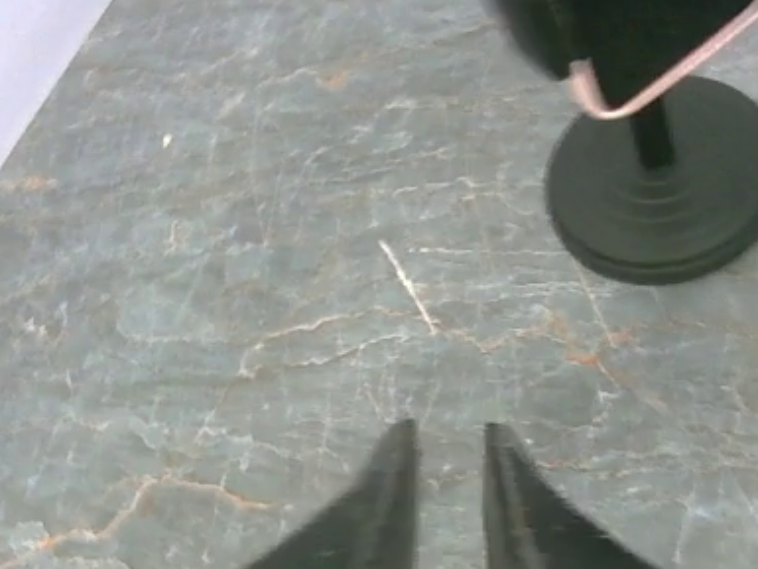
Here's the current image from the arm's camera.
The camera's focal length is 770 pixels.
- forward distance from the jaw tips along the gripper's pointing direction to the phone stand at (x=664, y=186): 19.5 centimetres
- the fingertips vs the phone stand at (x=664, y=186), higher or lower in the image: lower
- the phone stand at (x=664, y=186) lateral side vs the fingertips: right
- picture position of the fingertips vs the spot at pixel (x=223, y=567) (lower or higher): higher
